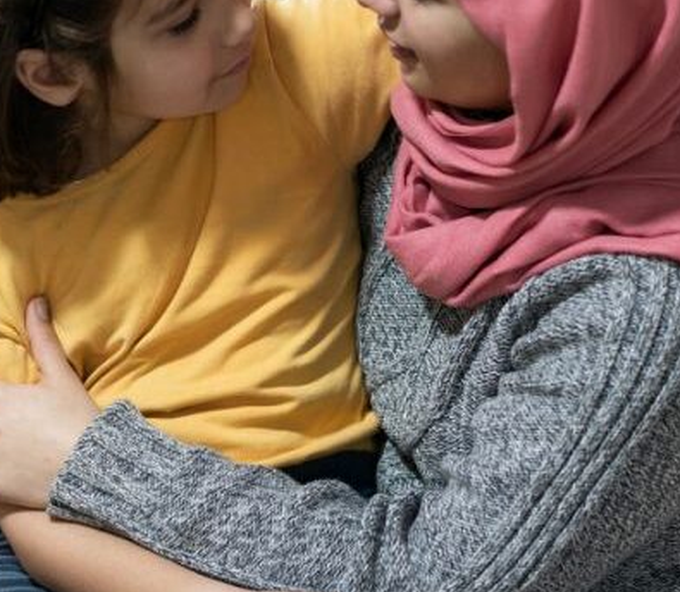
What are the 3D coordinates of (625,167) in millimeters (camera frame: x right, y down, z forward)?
(189, -85, 1020)

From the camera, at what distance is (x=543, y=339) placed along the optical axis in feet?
3.24

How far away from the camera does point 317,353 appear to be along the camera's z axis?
121 cm

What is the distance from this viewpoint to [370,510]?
1079 mm

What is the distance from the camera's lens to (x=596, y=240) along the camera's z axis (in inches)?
38.5

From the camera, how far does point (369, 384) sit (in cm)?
121

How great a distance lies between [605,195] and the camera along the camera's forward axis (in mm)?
1005

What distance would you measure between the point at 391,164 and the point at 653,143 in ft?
0.90

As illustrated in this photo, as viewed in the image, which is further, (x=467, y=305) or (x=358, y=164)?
(x=358, y=164)

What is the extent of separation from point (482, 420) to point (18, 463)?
36cm

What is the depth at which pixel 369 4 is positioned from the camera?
1057 mm

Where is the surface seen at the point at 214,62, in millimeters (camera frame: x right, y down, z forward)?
(-95, -176, 1157)

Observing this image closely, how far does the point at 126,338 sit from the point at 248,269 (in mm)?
110

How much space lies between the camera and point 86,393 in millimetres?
1177

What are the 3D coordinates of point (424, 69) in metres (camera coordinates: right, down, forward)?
(0.06, -0.15, 1.04)

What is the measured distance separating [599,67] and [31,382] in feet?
1.67

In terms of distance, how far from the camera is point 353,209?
1.26 m

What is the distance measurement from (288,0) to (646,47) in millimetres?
382

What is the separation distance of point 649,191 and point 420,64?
0.18m
